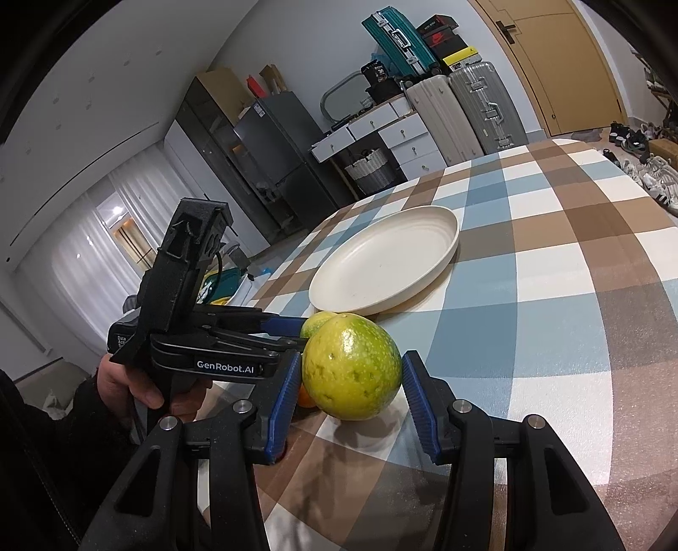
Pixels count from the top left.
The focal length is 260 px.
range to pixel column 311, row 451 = 17 cm
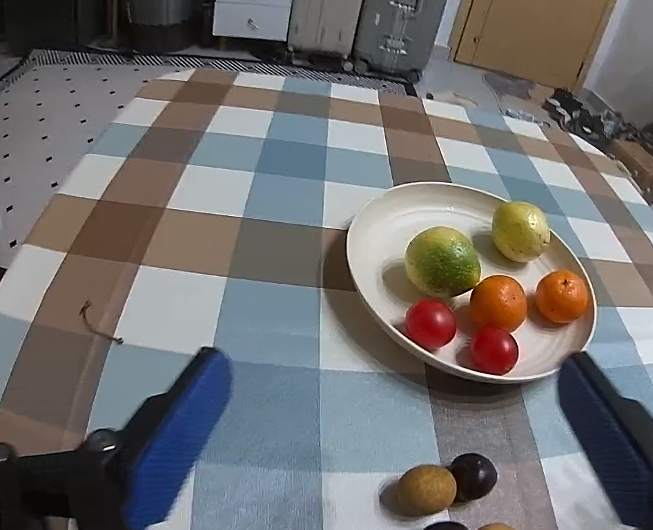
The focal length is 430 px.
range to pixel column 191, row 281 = 28 cm
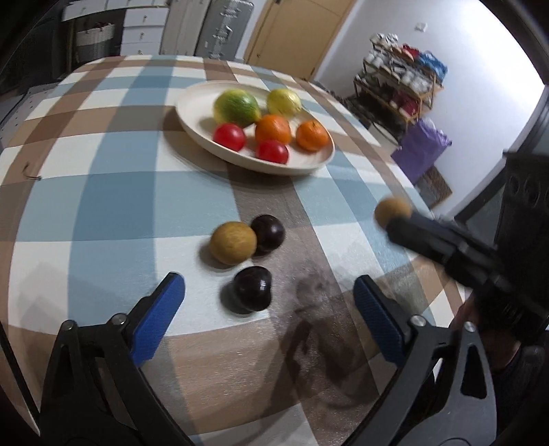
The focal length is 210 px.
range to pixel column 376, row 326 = 8 cm
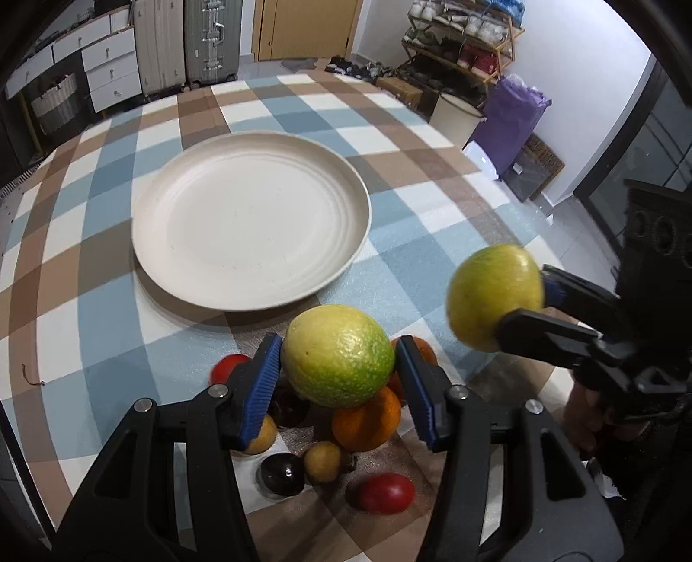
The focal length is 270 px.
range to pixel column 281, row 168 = 25 cm
